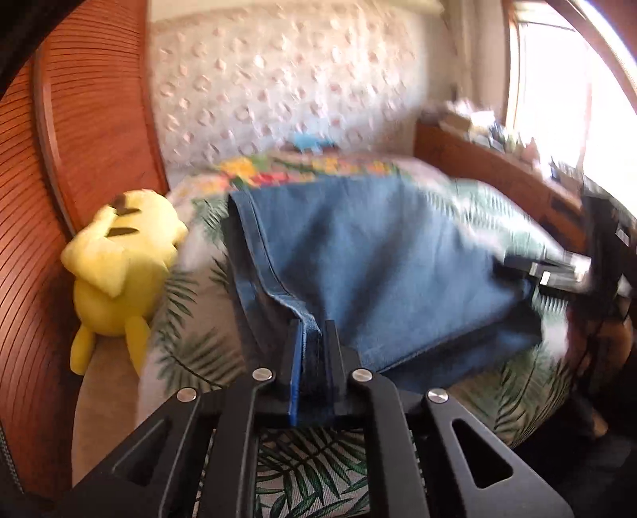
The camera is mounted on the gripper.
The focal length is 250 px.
[INFO] camera distance the spot at (135, 210) minus the yellow plush at (120, 271) (cm): 11.4
[INFO] range to the jeans at (382, 271) (cm): 16.6
[INFO] more distant: the spot at (214, 271) or the spot at (301, 249): spot at (214, 271)
[INFO] nearer item, the spot at (479, 252) vs the spot at (351, 170): spot at (479, 252)
